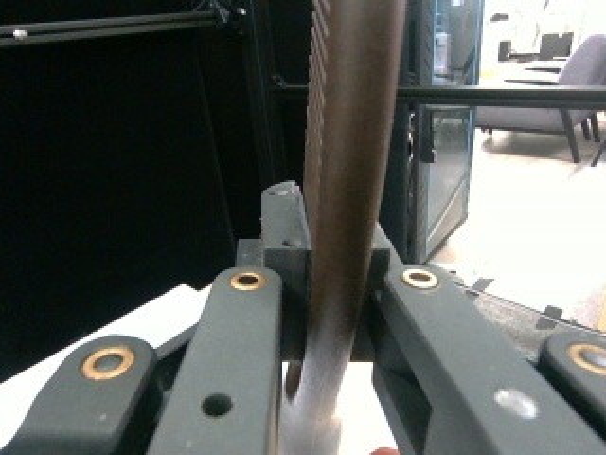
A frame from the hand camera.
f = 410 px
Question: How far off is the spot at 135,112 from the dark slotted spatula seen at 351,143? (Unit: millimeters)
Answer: 1156 mm

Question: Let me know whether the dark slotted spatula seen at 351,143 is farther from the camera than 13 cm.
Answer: no

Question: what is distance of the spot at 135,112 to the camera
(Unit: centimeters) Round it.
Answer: 108 cm

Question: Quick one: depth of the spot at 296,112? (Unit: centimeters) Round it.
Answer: 131 cm

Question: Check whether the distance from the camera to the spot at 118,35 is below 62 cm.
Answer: no

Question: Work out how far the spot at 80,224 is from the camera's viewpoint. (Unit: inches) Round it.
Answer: 41 in

